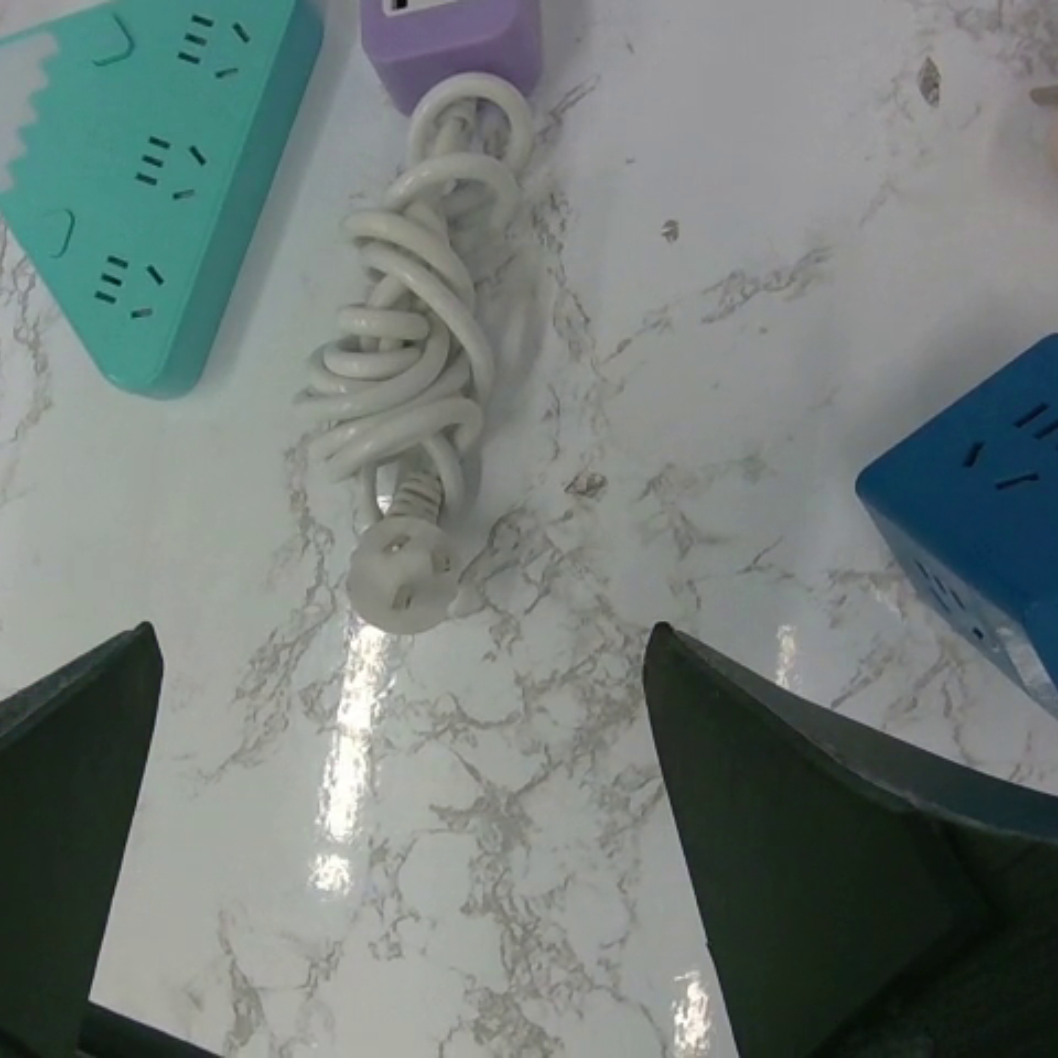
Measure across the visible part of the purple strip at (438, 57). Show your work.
Real size ~ 5.3 cm
Opposite edges: (369, 57), (541, 57)
Apparent size = 541 - 369 = 172 px
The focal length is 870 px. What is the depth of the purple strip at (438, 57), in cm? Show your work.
Depth = focal length * real size / apparent size = 870 * 5.3 / 172 = 26.8 cm
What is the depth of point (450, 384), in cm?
25.8
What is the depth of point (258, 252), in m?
0.313
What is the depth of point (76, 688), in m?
0.115
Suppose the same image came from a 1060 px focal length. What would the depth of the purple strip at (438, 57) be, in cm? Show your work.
Depth = focal length * real size / apparent size = 1060 * 5.3 / 172 = 32.7 cm
